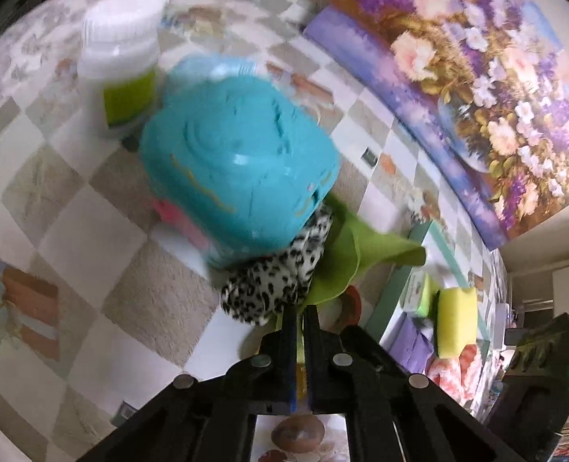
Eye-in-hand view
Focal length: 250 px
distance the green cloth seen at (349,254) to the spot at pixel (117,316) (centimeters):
15.0
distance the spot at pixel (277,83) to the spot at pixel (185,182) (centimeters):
21.6
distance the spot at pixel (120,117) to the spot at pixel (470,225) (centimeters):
55.9
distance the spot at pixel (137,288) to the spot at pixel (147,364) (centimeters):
5.1
